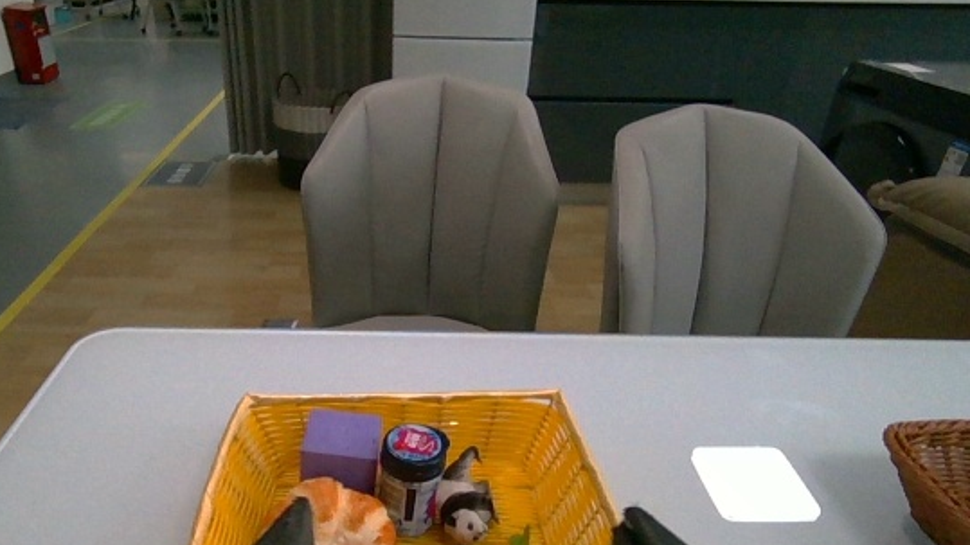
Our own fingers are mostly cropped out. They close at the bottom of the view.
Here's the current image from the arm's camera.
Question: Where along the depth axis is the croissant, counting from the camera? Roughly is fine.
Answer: 51 cm

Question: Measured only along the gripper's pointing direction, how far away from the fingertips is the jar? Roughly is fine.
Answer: 33 cm

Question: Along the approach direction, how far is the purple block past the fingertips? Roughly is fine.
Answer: 37 cm

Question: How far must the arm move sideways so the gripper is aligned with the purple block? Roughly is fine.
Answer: 5 cm to the left

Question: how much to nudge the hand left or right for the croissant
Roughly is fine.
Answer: 4 cm to the left

